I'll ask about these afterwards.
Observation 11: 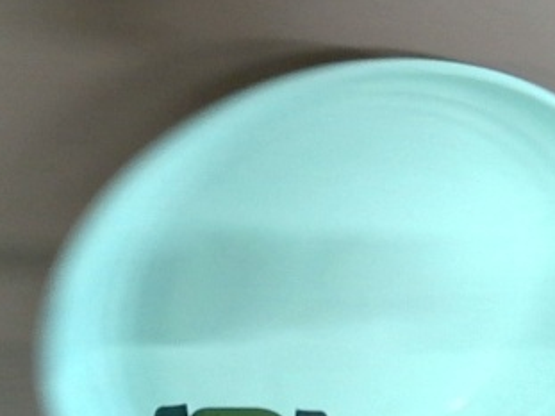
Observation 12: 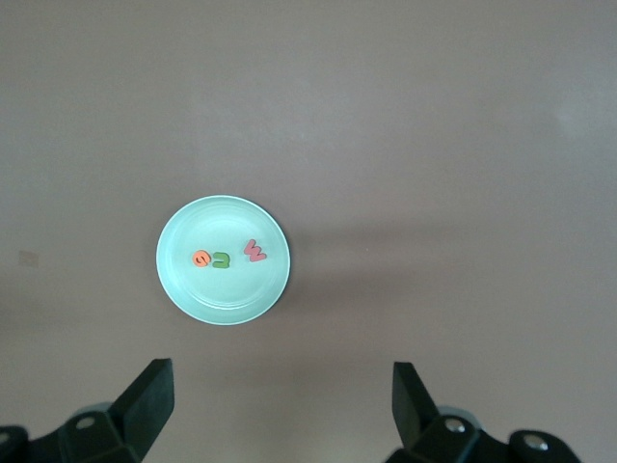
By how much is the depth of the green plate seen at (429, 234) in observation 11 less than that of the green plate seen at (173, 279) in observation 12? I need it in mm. 342 millimeters
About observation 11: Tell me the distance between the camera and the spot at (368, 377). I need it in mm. 245 millimeters
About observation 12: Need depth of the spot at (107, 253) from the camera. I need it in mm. 575 millimeters
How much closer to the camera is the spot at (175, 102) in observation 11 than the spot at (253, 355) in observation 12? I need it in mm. 401 millimeters
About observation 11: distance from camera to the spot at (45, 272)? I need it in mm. 220 millimeters
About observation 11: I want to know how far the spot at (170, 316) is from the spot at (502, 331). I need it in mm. 116 millimeters
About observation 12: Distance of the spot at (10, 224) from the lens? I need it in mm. 566 millimeters
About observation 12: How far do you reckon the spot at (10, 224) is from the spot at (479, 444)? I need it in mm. 692 millimeters
